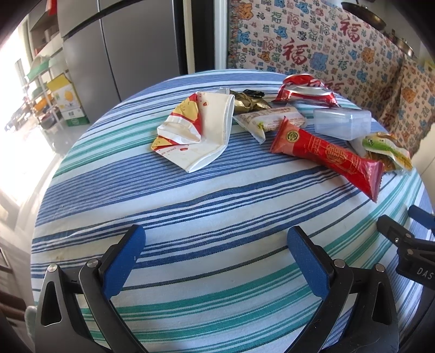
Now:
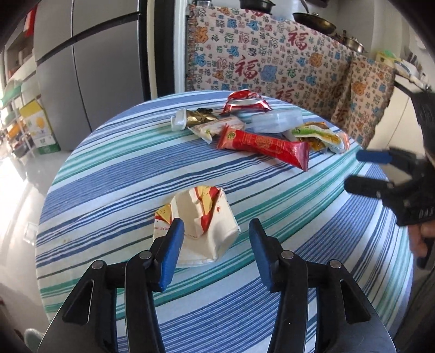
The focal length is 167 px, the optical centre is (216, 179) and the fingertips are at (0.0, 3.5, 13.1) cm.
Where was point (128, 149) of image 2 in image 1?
[146, 138]
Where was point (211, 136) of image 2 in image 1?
[264, 132]
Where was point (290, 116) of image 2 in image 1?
[362, 120]
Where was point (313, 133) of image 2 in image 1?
[387, 150]
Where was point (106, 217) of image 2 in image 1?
[103, 241]
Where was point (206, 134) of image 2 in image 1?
[258, 128]
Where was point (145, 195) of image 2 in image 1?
[159, 219]
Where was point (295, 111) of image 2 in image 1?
[365, 114]
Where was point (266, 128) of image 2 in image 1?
[331, 130]
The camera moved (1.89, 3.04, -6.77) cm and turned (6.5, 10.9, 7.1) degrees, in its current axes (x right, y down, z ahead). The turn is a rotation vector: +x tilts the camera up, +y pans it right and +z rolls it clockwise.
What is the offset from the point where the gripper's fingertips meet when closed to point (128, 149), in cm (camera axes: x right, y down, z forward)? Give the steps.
In image 1: (146, 138)
Lens distortion: too large to triangulate
Depth by eye ≈ 22.9 cm
Right of the camera ≈ -13.5 cm
Down from the camera ≈ -4.7 cm
From the fingertips = (right, down, depth) - fingertips = (-13.5, -4.7, 22.9) - (0.0, 3.5, 13.1) = (-13.5, -8.2, 9.8) cm
If I closed now, would that point be between the fingertips? no
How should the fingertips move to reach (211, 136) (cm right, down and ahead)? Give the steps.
In image 1: (264, 132)
Lens distortion: too large to triangulate
Depth by eye ≈ 24.3 cm
Right of the camera = (x - centre x) * depth / focal length = (211 - 216) * 24.3 / 167 = -0.7 cm
Down from the camera = (y - centre y) * depth / focal length = (136 - 179) * 24.3 / 167 = -6.3 cm
From the fingertips = (right, down, depth) - fingertips = (-0.7, -6.3, 24.3) - (0.0, 3.5, 13.1) = (-0.7, -9.8, 11.2) cm
If I closed now, would that point be between the fingertips? no
